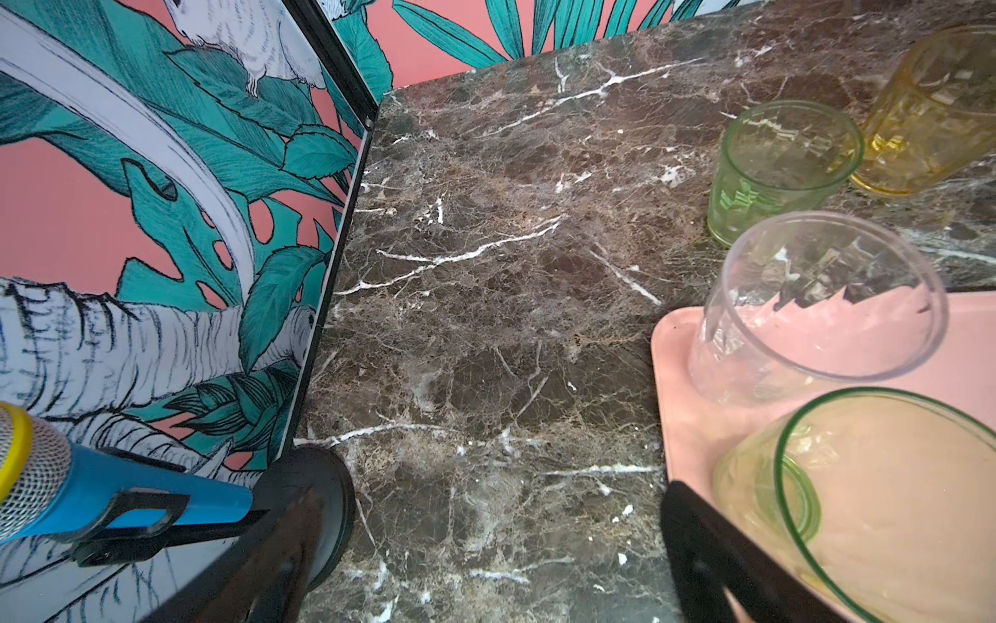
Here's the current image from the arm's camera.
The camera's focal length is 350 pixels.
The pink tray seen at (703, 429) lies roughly 25.1 cm from the fingertips.
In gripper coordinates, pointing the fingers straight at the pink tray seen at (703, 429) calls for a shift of 17.2 cm right and 11.9 cm down.
